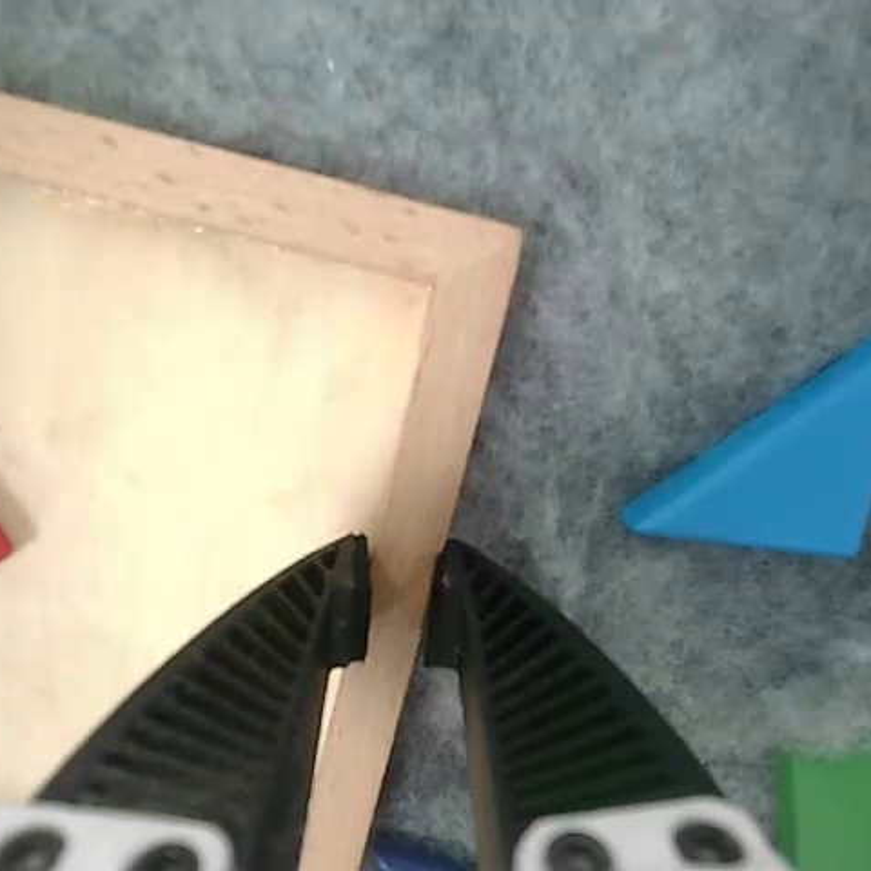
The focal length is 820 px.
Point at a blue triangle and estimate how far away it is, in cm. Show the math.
Position in the image: (790, 481)
Edge pixels: (763, 413), (858, 550)
Size in the image = √((858 − 763)² + (550 − 413)²) = 167 px
Real size ≈ 2.5 cm
Distance from the camera = focal length × real size ÷ size in the image = 820 × 2.5 ÷ 167 = 12.3 cm
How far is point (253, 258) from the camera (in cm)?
11.9
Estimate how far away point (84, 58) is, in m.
0.114
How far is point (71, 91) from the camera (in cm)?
11.5
